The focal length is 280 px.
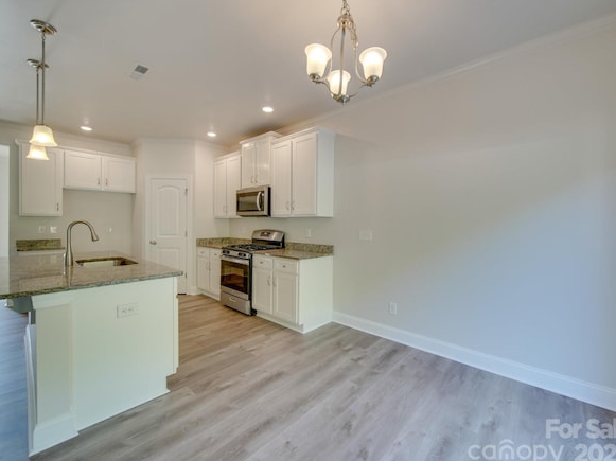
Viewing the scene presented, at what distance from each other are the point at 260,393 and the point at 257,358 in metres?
0.57

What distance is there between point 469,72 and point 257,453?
3492 millimetres

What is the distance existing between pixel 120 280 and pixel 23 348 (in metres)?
2.16

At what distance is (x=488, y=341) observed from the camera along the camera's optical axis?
2.53 m

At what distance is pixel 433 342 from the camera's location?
2.87m

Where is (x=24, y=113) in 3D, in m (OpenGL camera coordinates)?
(-3.94, 1.63, -3.96)

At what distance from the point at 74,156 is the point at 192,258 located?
2483 mm

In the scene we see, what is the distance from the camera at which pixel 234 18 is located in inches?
79.2

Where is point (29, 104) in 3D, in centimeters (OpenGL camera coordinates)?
(-357, 162, -364)

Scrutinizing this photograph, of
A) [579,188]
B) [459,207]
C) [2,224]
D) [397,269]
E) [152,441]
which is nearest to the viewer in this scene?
[152,441]

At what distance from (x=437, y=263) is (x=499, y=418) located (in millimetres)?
1333

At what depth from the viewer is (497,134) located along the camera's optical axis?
243 cm

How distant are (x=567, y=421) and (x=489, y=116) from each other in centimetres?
246

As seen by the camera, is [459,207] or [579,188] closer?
[579,188]

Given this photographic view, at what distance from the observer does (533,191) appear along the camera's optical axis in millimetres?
2262

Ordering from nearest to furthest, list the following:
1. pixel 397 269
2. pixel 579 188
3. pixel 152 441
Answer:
pixel 152 441
pixel 579 188
pixel 397 269

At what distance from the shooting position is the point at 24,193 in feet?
14.0

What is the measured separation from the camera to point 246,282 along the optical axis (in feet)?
13.1

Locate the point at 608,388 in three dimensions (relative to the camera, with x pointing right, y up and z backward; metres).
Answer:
(2.23, -1.17, -2.00)

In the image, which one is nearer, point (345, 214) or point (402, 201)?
point (402, 201)

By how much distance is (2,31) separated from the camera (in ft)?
7.24

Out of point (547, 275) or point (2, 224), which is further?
point (2, 224)

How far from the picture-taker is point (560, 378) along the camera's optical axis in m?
2.17
